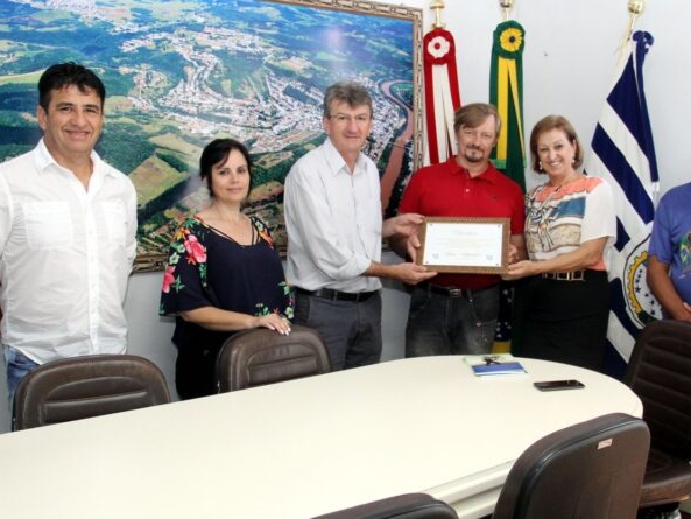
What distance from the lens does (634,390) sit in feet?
8.79

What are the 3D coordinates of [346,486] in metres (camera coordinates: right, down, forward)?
(0.00, 0.50, 1.59)

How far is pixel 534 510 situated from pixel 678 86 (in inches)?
120

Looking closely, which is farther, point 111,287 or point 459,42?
point 459,42

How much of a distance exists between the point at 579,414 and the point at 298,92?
7.76 ft

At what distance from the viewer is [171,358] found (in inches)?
138

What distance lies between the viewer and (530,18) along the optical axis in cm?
448

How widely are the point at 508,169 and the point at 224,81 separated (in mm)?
1629

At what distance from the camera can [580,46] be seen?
13.8ft

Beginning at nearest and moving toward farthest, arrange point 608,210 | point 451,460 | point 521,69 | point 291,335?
point 451,460 → point 291,335 → point 608,210 → point 521,69

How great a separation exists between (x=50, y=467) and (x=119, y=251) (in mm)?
1193

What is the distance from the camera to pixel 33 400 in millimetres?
2143

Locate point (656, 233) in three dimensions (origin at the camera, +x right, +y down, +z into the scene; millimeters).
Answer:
(1435, -118, 3199)

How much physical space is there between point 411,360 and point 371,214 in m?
0.99

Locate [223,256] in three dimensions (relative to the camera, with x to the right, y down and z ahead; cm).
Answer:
(-49, -1, 291)

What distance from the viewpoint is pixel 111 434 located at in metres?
1.93

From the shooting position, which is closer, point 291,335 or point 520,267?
point 291,335

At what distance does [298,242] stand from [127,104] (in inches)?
38.7

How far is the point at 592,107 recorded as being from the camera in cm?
416

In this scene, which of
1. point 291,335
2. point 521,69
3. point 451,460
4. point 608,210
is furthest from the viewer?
point 521,69

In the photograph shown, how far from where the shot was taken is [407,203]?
368cm

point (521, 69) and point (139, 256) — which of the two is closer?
point (139, 256)

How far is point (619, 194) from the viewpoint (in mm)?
3636
